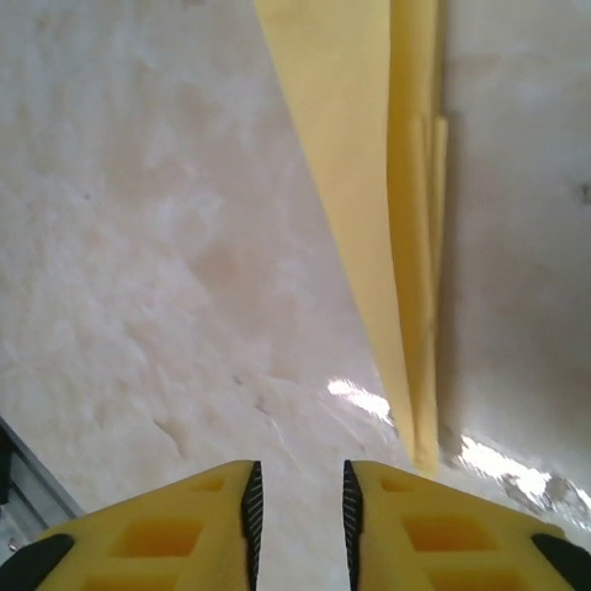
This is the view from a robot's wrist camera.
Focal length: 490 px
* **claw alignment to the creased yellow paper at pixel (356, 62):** 2 cm right, 7 cm up.
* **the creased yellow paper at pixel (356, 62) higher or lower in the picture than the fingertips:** Higher.
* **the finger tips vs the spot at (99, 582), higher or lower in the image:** Higher.
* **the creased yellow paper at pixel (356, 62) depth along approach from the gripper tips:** 9 cm.
